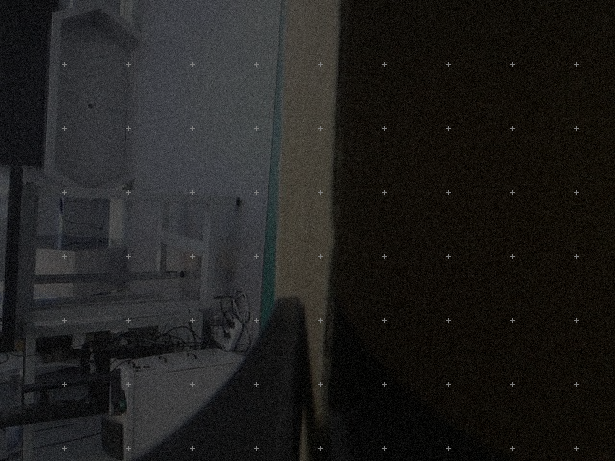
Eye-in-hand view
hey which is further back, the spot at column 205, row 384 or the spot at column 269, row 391 spot at column 205, row 384
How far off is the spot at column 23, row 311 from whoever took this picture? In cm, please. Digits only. 230.1
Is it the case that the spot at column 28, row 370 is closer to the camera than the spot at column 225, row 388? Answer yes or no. No
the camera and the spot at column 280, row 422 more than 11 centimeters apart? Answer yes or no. No
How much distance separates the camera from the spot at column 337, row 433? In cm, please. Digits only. 6.4
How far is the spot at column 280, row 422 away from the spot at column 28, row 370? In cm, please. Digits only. 288.7
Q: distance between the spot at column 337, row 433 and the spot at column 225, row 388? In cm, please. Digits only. 2.2
